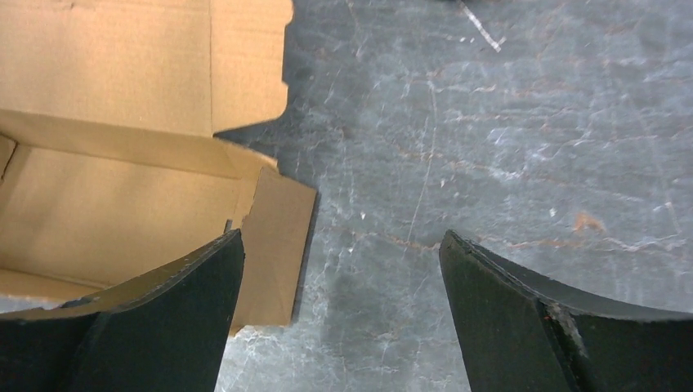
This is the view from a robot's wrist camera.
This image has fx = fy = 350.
(1) Checking: how far is the box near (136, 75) from my camera right now?
Solution: around 19.1 cm
(2) Are you pointing at the box closely enough that the miss is under 4.7 cm?
Solution: nope
